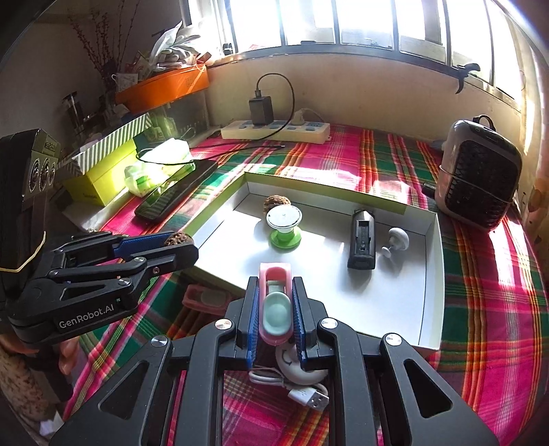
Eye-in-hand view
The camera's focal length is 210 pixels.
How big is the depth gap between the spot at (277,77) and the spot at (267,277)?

32.7 centimetres

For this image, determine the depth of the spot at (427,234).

19.0 centimetres

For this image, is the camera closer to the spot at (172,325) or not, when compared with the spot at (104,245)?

no

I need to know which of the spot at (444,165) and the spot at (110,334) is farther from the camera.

the spot at (444,165)

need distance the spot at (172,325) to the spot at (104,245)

9.5 centimetres

